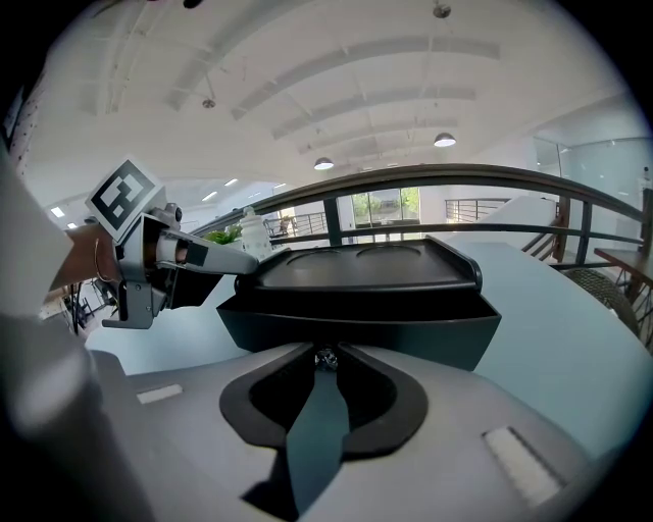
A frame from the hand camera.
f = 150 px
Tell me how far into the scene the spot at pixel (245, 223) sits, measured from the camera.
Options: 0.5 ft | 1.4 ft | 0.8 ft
1.4 ft

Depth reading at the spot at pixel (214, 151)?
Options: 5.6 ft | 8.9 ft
8.9 ft

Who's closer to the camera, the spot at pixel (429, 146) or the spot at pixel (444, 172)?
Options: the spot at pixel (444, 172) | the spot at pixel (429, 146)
the spot at pixel (444, 172)

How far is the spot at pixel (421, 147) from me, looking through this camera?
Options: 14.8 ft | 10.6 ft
14.8 ft

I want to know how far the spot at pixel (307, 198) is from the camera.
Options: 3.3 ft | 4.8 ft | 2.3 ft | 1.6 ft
2.3 ft

